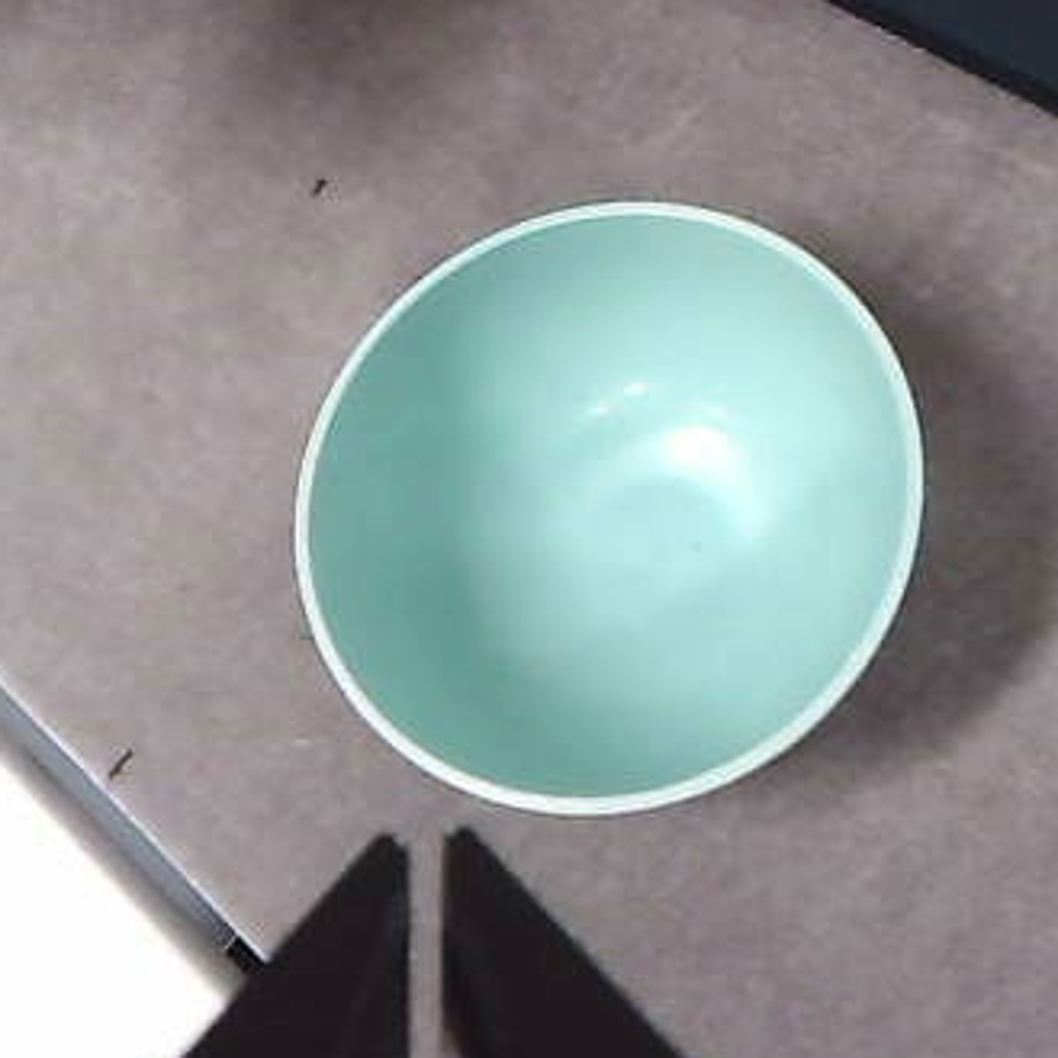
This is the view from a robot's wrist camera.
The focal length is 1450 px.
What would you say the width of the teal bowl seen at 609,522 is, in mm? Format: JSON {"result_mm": 121}
